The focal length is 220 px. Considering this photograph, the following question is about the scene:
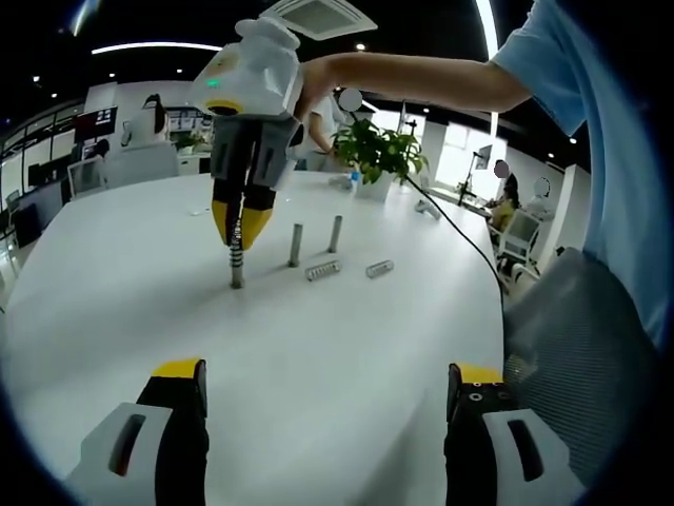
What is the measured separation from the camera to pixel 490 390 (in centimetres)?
6.5

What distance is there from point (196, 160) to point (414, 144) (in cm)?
264.9

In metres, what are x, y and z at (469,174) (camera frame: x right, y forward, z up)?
(1.835, 2.395, 1.178)

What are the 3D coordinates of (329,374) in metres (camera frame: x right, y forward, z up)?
(-0.002, 0.159, -0.088)

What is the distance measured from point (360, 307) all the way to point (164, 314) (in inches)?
8.23

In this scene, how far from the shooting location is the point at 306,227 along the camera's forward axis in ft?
1.434

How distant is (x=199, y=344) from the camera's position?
15.4 cm

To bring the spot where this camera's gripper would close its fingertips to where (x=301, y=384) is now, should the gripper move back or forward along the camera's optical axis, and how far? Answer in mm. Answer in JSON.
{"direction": "forward", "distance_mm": 31}

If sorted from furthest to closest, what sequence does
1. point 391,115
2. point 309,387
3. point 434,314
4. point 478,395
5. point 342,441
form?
point 391,115 > point 434,314 > point 309,387 > point 342,441 > point 478,395

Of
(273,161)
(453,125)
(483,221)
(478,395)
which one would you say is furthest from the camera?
(453,125)

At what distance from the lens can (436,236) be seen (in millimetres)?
576

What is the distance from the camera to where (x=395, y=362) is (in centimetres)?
18.0

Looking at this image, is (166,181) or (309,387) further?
(166,181)

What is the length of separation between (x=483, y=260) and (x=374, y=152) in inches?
21.54

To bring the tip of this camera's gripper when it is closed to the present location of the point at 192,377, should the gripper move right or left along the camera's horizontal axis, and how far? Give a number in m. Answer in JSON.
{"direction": "left", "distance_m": 0.065}

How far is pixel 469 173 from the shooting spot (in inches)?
94.11

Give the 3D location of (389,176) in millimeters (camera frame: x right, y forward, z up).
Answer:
(231, 832, 347)

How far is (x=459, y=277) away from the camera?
1.204 ft

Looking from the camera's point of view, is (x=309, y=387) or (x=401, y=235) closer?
(x=309, y=387)

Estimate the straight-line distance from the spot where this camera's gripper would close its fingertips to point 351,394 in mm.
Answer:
51

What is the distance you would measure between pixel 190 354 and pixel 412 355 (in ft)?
0.647

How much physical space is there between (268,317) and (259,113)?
0.178m

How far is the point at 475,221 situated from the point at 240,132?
1.346 metres

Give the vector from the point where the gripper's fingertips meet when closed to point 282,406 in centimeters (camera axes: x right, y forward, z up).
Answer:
(-3.7, 1.2, -4.0)

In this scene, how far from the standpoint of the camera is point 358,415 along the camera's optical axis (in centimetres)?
13.0

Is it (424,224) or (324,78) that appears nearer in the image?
(324,78)

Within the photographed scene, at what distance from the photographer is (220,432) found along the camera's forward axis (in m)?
0.097
